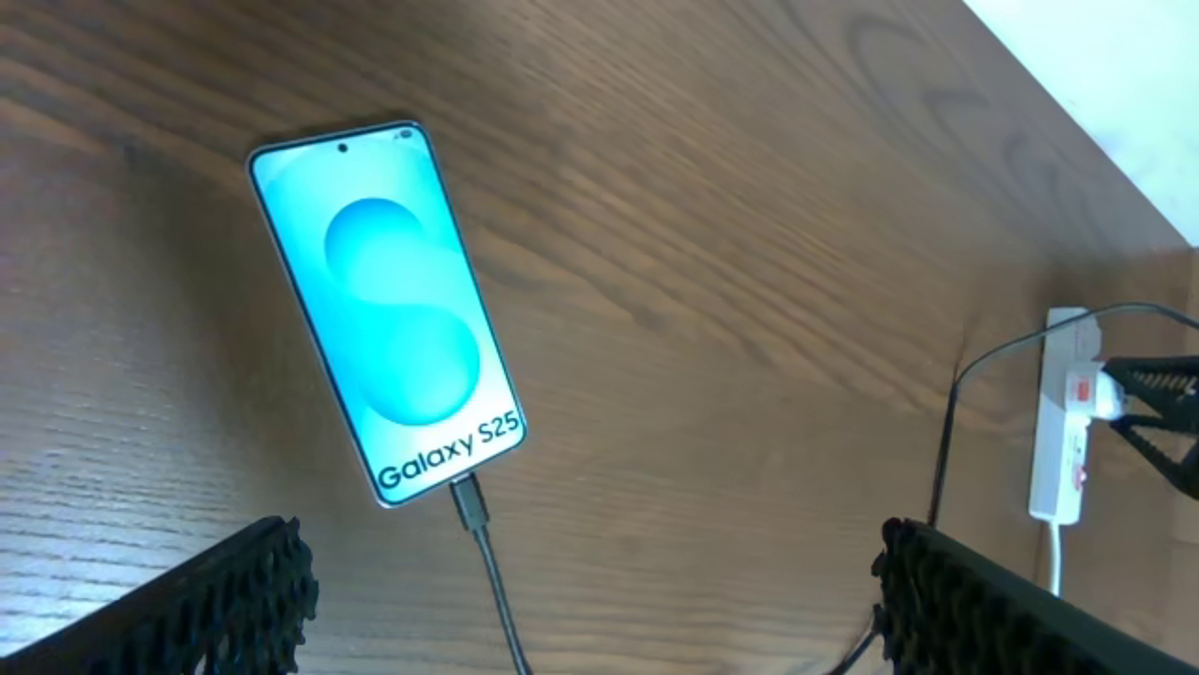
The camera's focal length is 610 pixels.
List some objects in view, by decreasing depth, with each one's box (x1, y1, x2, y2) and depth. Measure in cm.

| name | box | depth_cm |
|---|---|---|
| black charging cable | [828, 302, 1199, 675] | 51.3 |
| black charging cable | [450, 472, 532, 675] | 26.6 |
| blue screen smartphone | [249, 122, 526, 506] | 23.9 |

